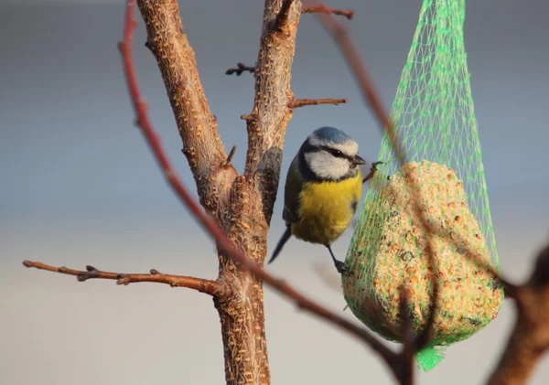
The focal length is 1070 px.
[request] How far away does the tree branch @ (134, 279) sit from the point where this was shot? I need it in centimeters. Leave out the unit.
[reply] 48.8
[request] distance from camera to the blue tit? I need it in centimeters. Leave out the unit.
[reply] 68.6
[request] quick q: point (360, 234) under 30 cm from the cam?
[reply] no
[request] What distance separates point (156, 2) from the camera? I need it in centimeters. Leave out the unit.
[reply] 56.6
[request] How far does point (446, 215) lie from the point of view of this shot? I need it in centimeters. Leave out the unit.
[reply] 59.7
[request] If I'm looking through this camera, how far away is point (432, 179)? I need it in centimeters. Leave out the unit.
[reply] 60.5
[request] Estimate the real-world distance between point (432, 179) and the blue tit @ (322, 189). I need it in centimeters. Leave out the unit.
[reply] 10.0
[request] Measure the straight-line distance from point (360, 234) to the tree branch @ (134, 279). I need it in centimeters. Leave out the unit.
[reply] 17.6
